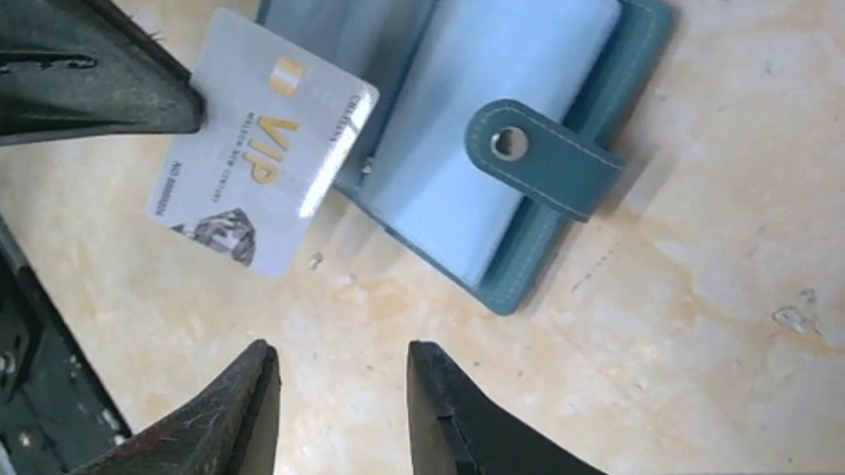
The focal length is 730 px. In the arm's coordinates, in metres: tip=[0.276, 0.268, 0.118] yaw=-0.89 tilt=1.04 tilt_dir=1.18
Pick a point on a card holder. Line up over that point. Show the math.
Card holder: at (459, 64)
Where the gripper would land: (560, 315)
Error right in the picture ≈ -0.028 m
Error up in the picture ≈ 0.081 m
Picture right, in the arm's axes = (cos(yaw), sin(yaw)) = (cos(-0.89), sin(-0.89)) = (0.629, -0.777)
Picture up, in the arm's axes = (-sin(yaw), cos(yaw)) = (0.777, 0.629)
Move = error right × picture right + error up × picture up = -0.028 × (0.629, -0.777) + 0.081 × (0.777, 0.629) = (0.045, 0.073) m
New position = tip + move = (0.276, 0.268) + (0.045, 0.073) = (0.321, 0.341) m
Distance to move = √(0.045² + 0.073²) = 0.086 m
Already lined up (within 0.02 m)? 0.086 ≥ 0.02, so no
